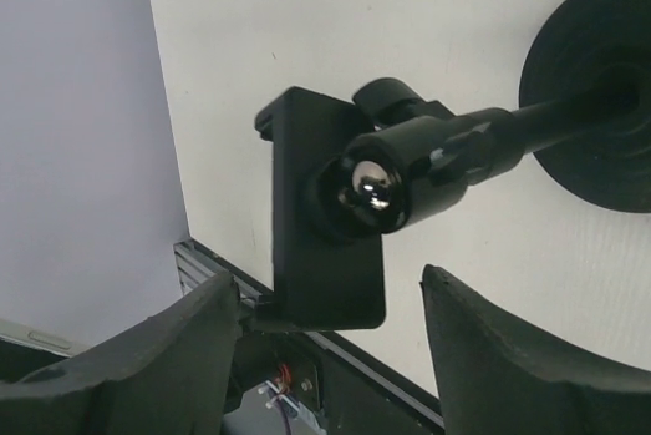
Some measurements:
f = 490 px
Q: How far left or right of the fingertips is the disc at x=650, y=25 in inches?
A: For the disc at x=650, y=25: 5.4 in to the right.
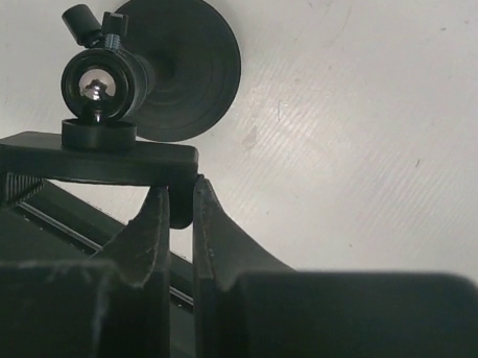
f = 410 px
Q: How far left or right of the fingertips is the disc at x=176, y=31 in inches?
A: For the disc at x=176, y=31: 0.2 in to the left.
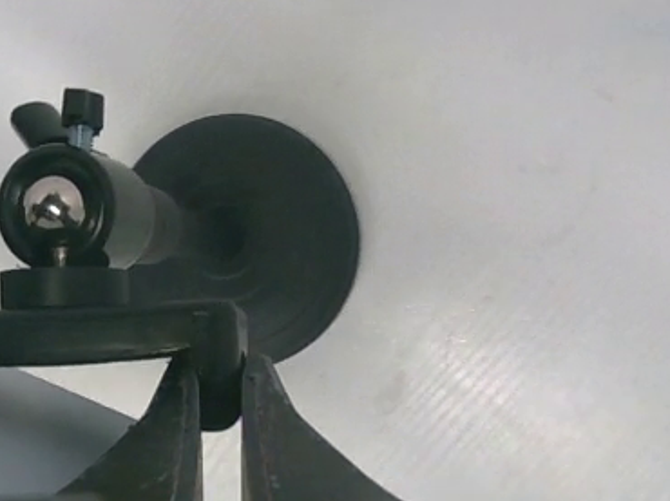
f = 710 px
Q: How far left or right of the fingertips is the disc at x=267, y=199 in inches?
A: For the disc at x=267, y=199: 0.7 in to the right.
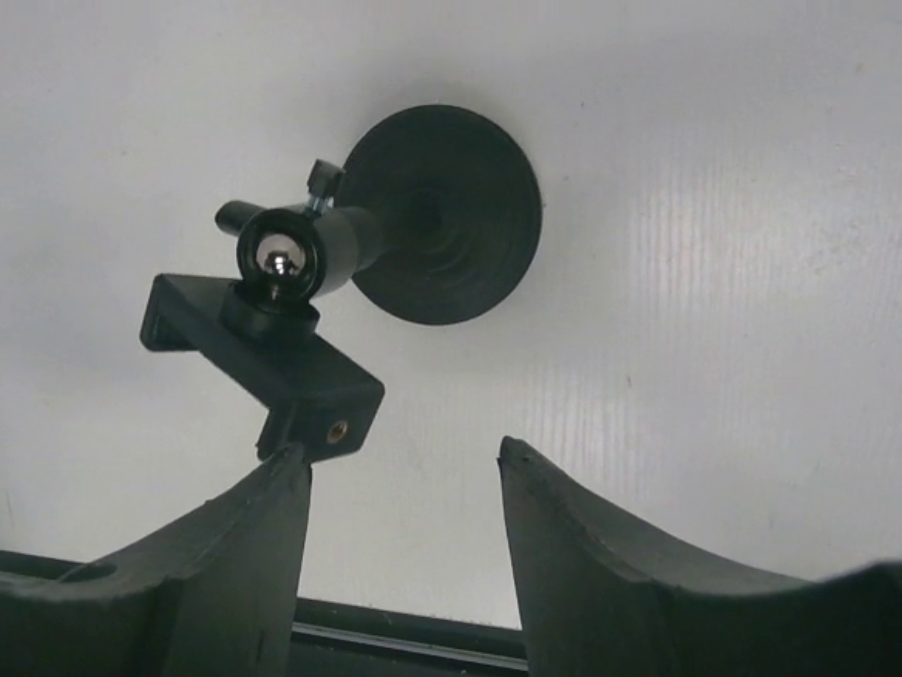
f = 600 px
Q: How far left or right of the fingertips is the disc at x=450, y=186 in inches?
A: For the disc at x=450, y=186: 0.8 in to the right.
